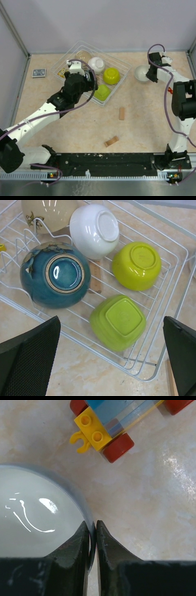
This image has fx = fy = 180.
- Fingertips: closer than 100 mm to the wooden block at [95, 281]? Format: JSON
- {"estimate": false}
